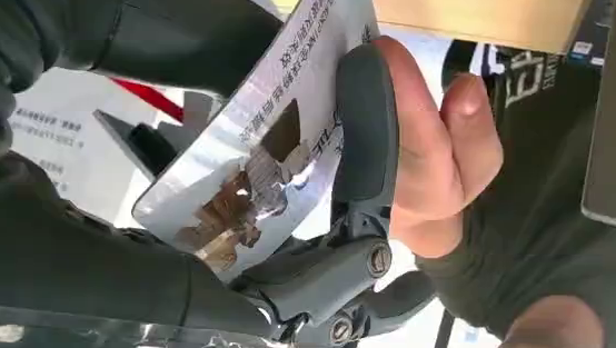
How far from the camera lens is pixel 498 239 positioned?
2.253 ft

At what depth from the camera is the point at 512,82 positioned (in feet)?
2.733

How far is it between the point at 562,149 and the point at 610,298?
21.9 centimetres

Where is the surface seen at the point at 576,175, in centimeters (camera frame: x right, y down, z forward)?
(38.5, 0.2, 65.9)

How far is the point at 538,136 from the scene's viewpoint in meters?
0.735

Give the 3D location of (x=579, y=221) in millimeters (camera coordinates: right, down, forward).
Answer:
(375, 66, 637)

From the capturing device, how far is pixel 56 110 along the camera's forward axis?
131.14 inches

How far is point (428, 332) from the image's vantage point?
3.210m

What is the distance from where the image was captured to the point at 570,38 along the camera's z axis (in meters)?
0.527

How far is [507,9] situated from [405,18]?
13.7cm

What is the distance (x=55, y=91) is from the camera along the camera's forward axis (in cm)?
334.8

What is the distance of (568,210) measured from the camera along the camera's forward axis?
65.0cm

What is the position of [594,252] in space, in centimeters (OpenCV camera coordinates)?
(38.5, 10.6, 62.0)

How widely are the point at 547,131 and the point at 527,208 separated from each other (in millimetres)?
137

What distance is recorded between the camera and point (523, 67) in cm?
82.6
